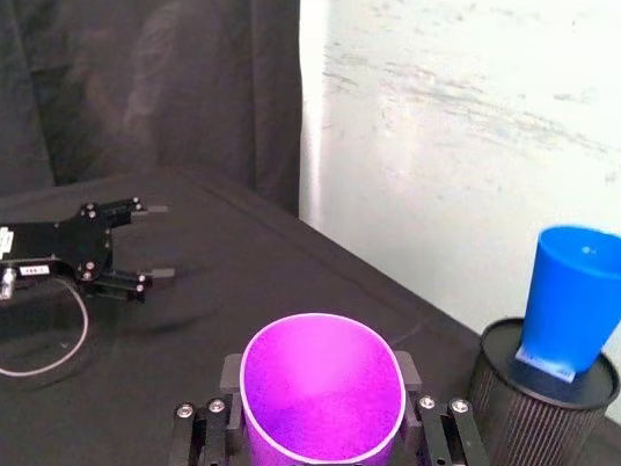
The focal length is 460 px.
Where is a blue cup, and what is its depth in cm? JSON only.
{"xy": [590, 272], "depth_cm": 25.5}
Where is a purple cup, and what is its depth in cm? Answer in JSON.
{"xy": [322, 383], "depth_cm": 17.0}
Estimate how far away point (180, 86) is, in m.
0.85
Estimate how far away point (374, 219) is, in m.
0.97
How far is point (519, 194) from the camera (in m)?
0.68
